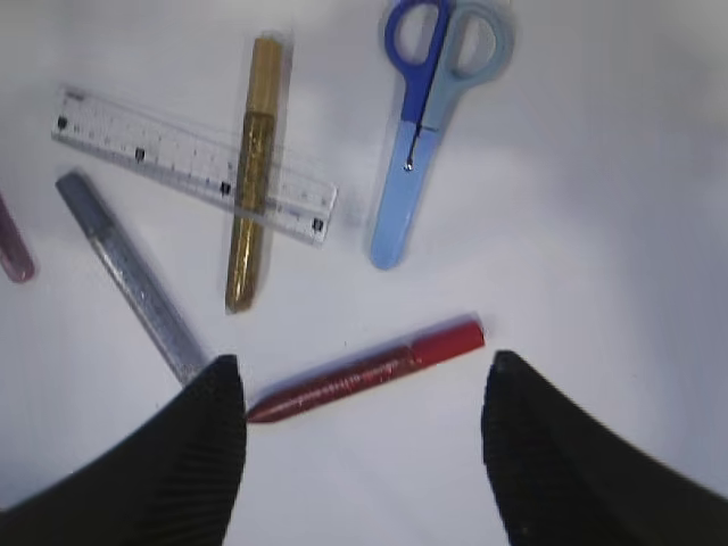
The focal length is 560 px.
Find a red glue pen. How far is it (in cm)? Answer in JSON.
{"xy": [366, 369], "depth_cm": 27.0}
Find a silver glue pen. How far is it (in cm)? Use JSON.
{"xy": [134, 276], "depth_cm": 28.8}
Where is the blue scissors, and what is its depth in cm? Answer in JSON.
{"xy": [423, 126], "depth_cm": 24.9}
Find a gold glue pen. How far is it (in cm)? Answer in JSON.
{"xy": [253, 171], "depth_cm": 26.3}
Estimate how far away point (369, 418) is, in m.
0.285
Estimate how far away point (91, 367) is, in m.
0.315
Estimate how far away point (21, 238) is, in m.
0.309
